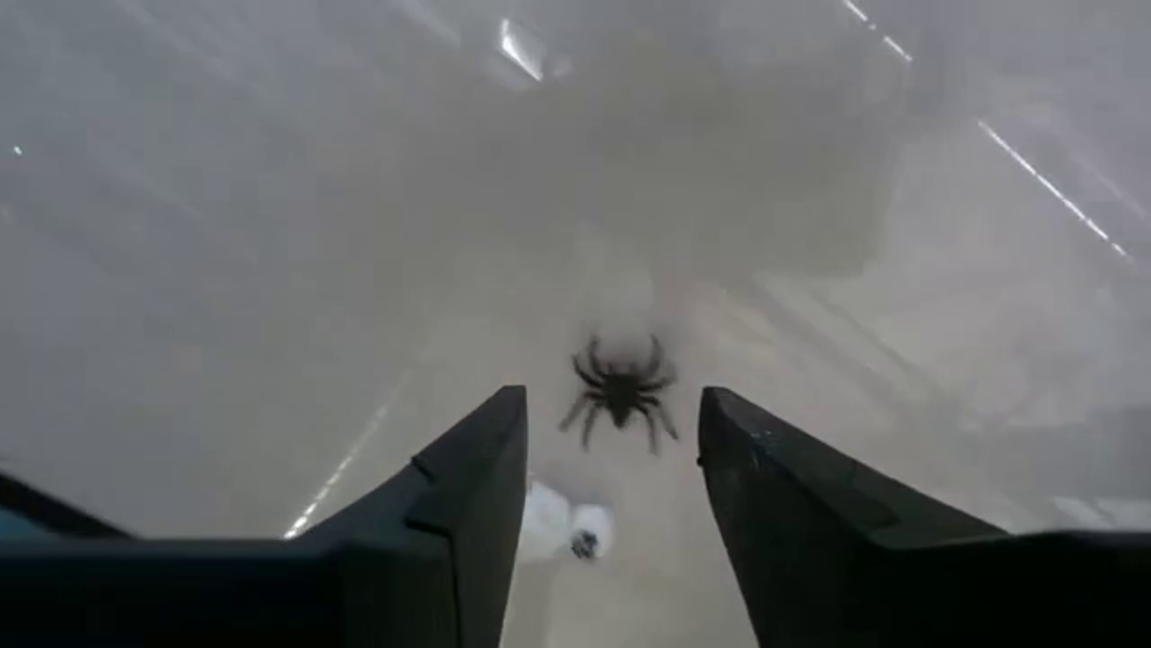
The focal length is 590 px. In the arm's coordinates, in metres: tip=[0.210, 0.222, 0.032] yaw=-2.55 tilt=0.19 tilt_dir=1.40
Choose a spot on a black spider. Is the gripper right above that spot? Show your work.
Black spider: pixel (621, 393)
Where the gripper would land: (636, 338)
Gap right in the picture ≈ -0.002 m
Gap up in the picture ≈ -0.014 m
Picture right, in the arm's axes = (cos(yaw), sin(yaw)) = (cos(-2.55), sin(-2.55)) = (-0.830, -0.558)
Picture up, in the arm's axes = (-sin(yaw), cos(yaw)) = (0.558, -0.830)
Move = gap right × picture right + gap up × picture up = -0.002 × (-0.830, -0.558) + (-0.014) × (0.558, -0.830) = (-0.006, 0.013) m
Goal = tip + move = (0.210, 0.222) + (-0.006, 0.013) = (0.204, 0.235) m
Length of the move = √((-0.006)² + 0.013²) = 0.014 m
Lined up (within 0.02 m)? 0.014 < 0.02, so yes
